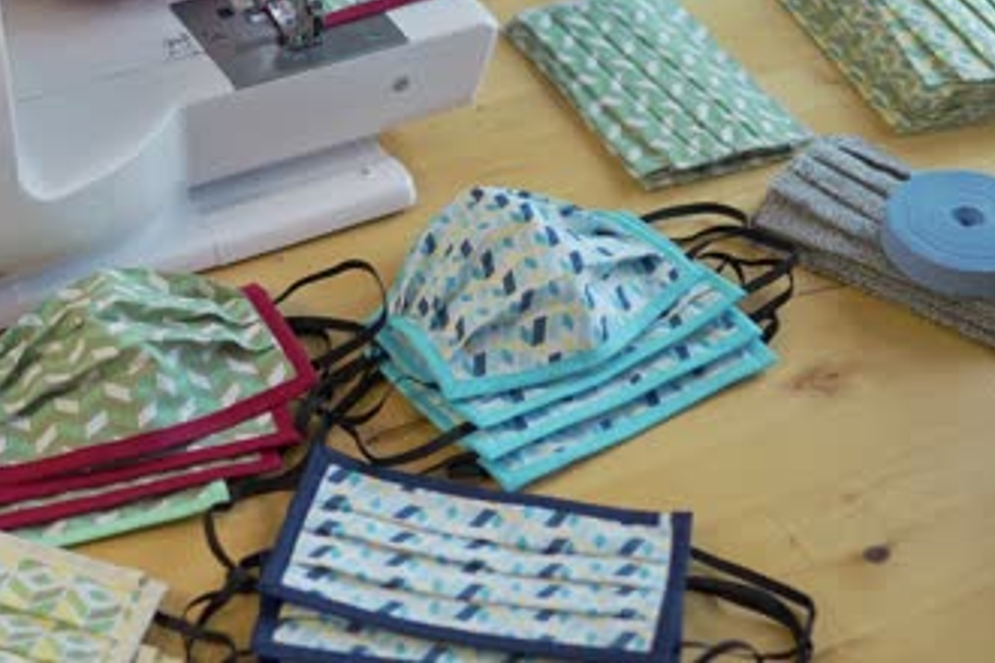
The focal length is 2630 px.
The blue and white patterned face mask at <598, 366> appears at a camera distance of 116 centimeters.
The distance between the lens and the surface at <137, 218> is 119 centimeters.
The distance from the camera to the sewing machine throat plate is 120 centimeters.
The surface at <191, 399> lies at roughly 113 centimeters from the camera.
